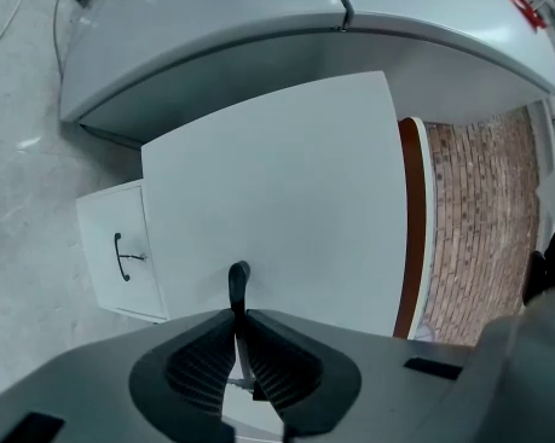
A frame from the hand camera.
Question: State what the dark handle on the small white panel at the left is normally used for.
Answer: Pulling something open

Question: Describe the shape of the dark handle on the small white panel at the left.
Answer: A thin, slightly curved bar

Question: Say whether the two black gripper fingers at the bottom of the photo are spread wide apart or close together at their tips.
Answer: The gripper fingers are close together at their tips.

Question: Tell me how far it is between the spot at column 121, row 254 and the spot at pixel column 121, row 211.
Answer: About 10.6 centimeters

